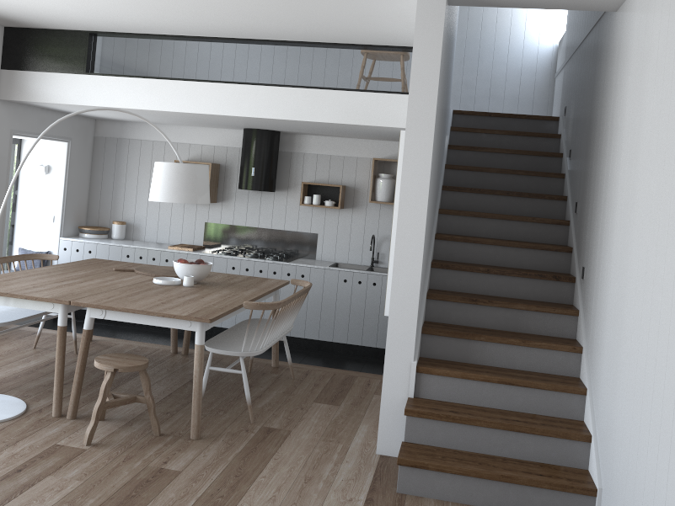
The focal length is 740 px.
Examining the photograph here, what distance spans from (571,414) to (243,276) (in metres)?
3.08

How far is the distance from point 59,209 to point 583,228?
228 inches

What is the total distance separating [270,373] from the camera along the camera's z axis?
633 cm

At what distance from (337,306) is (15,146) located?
160 inches

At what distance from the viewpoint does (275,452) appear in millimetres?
4568

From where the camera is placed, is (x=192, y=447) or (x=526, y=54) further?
(x=526, y=54)

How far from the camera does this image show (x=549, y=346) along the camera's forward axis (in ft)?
15.6

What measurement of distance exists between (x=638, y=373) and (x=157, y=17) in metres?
4.44

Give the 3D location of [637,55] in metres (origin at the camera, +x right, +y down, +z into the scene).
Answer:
(1.56, -1.03, 3.85)

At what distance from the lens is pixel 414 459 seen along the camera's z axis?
4.13 m

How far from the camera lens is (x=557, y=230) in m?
5.76

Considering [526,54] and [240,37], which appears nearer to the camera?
[240,37]

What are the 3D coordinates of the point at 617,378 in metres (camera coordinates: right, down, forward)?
(1.38, 0.61, 3.78)

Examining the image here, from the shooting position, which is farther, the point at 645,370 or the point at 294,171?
the point at 294,171

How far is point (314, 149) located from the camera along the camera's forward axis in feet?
27.4

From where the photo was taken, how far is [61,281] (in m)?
5.39

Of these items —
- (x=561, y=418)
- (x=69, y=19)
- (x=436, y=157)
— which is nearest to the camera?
(x=561, y=418)

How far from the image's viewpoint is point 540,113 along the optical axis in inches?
311

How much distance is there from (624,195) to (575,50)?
9.39 ft

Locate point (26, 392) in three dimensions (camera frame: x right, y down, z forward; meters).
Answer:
(-2.15, 0.97, 5.22)

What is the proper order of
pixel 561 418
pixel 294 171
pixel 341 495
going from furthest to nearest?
pixel 294 171, pixel 561 418, pixel 341 495

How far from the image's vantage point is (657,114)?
131 inches

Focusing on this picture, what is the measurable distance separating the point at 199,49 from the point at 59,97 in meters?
1.41
